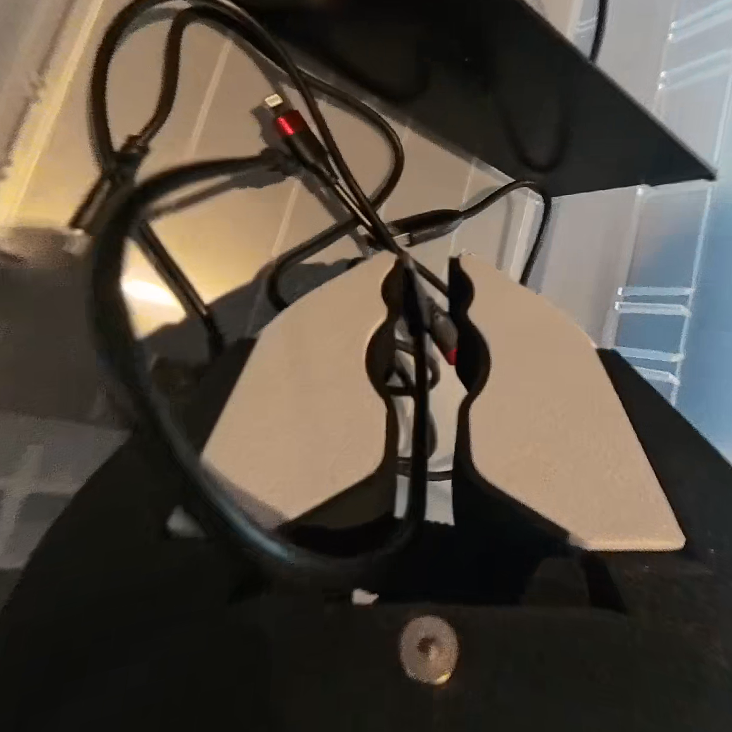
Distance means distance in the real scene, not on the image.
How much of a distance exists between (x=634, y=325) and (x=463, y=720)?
163mm

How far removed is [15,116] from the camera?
0.136 m

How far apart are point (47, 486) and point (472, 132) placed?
0.167m

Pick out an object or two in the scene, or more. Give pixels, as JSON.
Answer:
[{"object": "red-collared plug", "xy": [435, 325]}, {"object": "clear plastic bin", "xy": [705, 78]}]

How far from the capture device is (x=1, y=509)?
113 millimetres

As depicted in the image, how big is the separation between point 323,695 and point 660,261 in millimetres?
177

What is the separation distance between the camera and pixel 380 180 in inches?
7.36

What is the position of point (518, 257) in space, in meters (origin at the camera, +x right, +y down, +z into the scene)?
(0.072, -0.052, 0.222)

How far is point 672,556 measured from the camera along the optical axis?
0.207ft

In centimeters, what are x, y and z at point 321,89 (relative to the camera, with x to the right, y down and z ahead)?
(-1.4, -9.9, 16.9)

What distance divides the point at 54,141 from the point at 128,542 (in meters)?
0.126

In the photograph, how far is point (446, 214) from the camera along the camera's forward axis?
185 mm

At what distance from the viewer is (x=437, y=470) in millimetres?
214

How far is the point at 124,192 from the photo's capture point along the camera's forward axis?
0.149 m

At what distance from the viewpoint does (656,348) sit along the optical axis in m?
0.169
